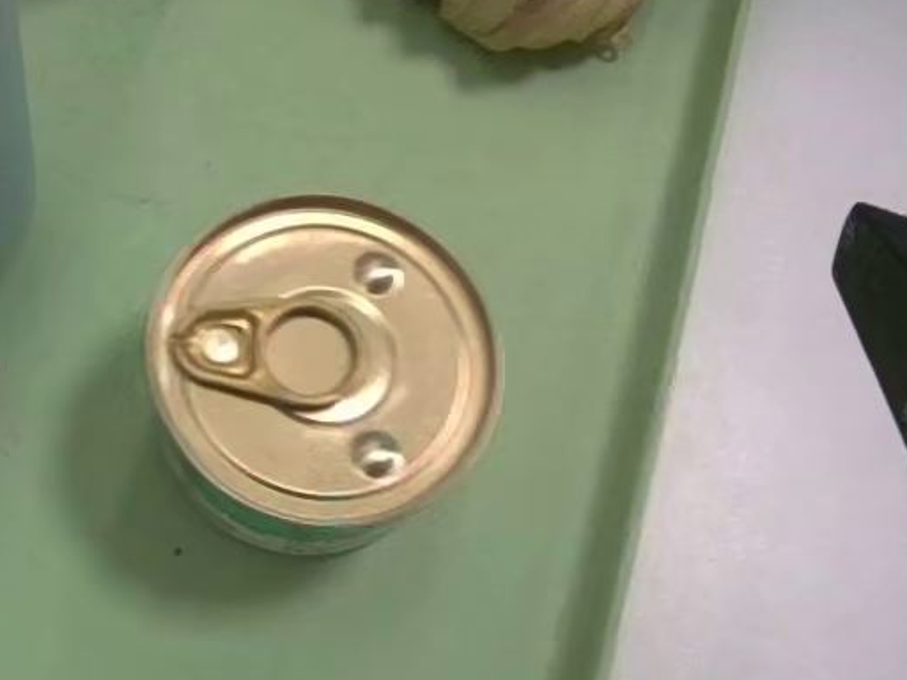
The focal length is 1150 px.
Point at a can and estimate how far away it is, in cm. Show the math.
Pixel: (323, 353)
Edge pixels: (174, 461), (465, 272)
Size in pixels = √((465 − 174)² + (461 − 272)²) = 347 px
Actual size ≈ 6.7 cm
Depth = focal length × actual size ÷ size in pixels = 1150 × 6.7 ÷ 347 = 22.2 cm
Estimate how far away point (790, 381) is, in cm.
26.5
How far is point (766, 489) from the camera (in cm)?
25.3
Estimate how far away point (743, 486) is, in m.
0.25
